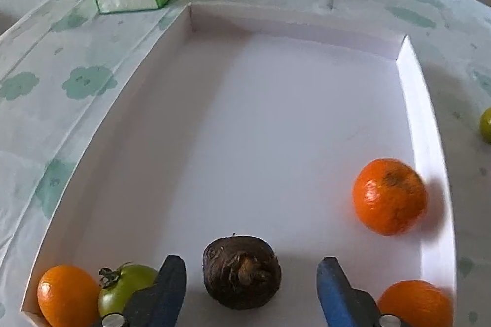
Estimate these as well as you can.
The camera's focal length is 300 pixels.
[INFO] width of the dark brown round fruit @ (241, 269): 4 centimeters
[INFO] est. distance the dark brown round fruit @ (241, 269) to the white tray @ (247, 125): 11 centimeters
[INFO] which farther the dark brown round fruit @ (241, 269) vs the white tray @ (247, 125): The white tray
